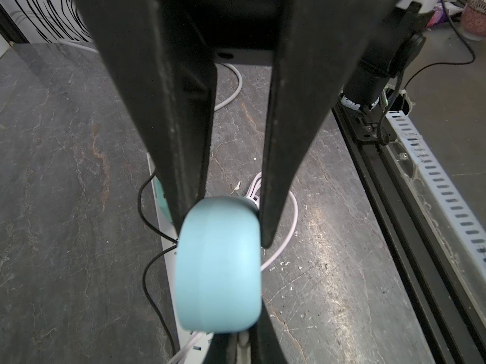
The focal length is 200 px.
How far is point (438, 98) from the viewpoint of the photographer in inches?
15.99

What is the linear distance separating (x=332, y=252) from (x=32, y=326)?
1.132 feet

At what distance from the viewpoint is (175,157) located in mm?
69

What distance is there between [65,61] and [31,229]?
38.3cm

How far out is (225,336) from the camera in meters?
0.07

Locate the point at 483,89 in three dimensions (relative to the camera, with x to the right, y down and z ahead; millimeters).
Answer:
(496, -180, 423)

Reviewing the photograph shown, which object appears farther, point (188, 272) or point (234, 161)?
point (234, 161)

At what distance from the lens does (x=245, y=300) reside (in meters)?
0.07

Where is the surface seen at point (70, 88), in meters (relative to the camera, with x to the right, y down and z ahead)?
(-0.346, -0.176, 0.412)

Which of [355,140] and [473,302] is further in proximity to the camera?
[355,140]

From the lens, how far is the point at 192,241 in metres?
0.07

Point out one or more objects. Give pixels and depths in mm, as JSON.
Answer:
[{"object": "blue headset case", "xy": [218, 274], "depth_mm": 67}]

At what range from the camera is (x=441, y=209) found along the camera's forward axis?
0.940 ft

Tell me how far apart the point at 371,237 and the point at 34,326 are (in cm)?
40.1

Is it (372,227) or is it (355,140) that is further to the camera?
(355,140)

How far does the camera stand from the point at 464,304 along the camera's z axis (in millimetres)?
231

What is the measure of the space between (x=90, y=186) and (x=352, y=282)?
37.5 cm

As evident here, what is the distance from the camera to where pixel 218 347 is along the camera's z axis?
0.06 meters
